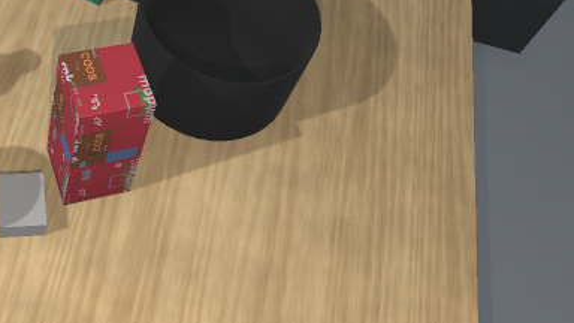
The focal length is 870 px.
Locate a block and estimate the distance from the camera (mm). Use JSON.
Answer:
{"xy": [21, 205], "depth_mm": 845}

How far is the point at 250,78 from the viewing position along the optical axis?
1031 mm

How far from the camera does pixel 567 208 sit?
2316mm

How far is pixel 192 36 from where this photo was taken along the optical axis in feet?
3.403

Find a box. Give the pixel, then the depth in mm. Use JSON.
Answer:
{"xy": [99, 121], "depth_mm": 764}

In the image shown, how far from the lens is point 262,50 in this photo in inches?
41.64

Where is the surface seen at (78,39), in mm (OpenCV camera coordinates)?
(-242, -141, 992)

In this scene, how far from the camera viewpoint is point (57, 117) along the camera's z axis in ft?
2.717

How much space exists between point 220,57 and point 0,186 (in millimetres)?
315

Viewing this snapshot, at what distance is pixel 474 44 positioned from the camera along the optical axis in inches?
99.29

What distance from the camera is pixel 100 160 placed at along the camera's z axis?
829mm

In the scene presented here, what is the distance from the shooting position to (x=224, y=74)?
1023 mm

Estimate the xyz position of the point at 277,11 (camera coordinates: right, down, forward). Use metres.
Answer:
(-0.010, -0.178, 1.033)
